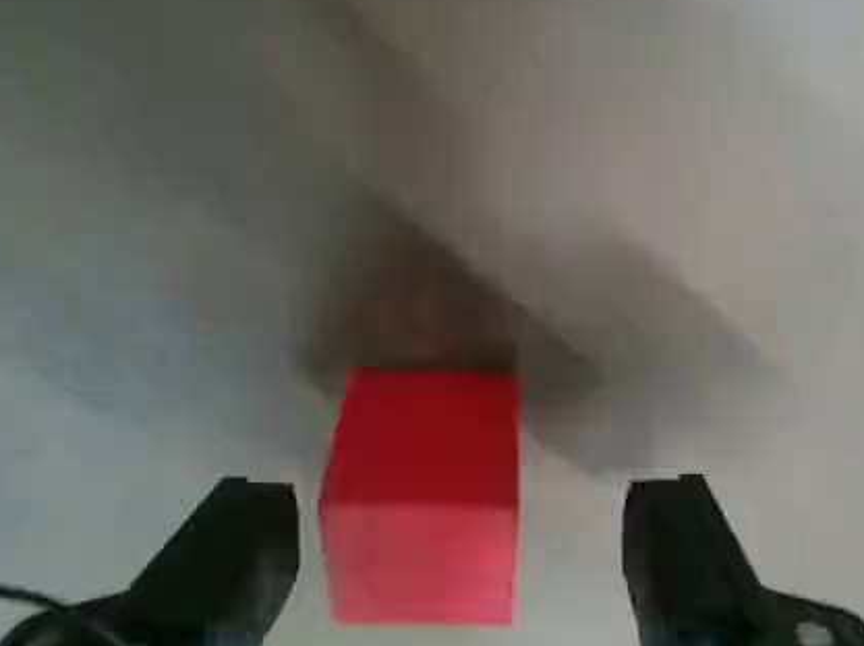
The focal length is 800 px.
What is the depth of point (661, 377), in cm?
16.7
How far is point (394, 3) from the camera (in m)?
0.126
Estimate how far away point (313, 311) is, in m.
0.157
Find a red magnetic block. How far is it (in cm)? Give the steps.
Location: (421, 487)
Edge pixels: (419, 371), (419, 622)
Apparent size = 622 - 371 = 251 px
True size: about 4.6 cm
Depth = focal length * true size / apparent size = 800 * 4.6 / 251 = 14.7 cm
